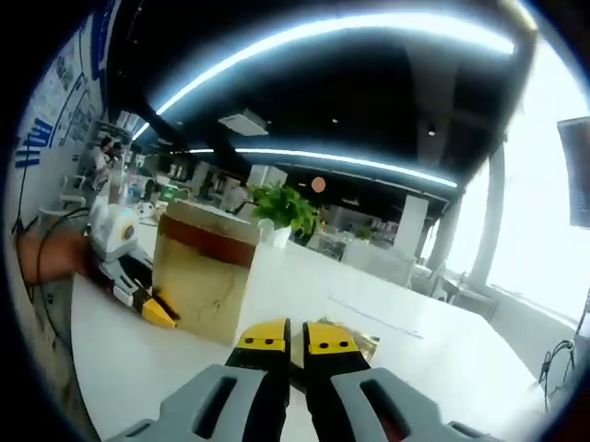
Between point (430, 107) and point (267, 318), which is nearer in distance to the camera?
point (267, 318)

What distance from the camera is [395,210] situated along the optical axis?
540.3cm

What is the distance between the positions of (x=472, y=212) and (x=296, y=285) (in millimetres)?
3726

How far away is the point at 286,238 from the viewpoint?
104.4 centimetres

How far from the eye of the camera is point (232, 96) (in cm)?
294.0

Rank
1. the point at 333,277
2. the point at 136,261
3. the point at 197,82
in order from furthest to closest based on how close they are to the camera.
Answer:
the point at 197,82 → the point at 333,277 → the point at 136,261

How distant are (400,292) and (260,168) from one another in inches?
221.63

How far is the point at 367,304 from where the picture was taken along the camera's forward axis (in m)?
0.55

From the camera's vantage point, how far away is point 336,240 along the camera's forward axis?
3.77 meters

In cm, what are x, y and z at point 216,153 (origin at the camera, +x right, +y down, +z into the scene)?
(-261.8, -219.0, 516.8)

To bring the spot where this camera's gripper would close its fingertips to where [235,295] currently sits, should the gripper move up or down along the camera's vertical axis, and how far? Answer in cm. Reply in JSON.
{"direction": "down", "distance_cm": 2.3}

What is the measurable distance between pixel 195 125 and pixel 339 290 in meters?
5.70

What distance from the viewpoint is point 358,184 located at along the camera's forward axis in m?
5.61

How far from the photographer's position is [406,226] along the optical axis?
4.97 m

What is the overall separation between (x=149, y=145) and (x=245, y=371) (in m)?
7.15

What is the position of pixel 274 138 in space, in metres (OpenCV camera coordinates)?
(-0.718, -2.148, 4.422)

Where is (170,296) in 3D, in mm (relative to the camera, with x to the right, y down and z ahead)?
(-168, 88, 193)

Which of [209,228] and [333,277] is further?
[333,277]

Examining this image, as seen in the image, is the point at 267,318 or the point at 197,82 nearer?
the point at 267,318

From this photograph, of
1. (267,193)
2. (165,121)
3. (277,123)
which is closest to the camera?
(267,193)

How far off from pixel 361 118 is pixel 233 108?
2.59 m

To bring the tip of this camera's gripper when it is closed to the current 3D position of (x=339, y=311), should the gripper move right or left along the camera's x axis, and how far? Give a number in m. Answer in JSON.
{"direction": "right", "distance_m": 0.077}

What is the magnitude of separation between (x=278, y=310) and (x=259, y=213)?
61.6 cm

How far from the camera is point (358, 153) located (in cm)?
397.9

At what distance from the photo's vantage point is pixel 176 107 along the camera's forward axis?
11.247 feet

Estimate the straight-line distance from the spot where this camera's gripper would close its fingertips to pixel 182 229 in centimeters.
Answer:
16.3

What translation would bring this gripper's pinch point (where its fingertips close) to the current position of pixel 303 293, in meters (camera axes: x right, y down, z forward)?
(-0.011, 0.125, 0.379)
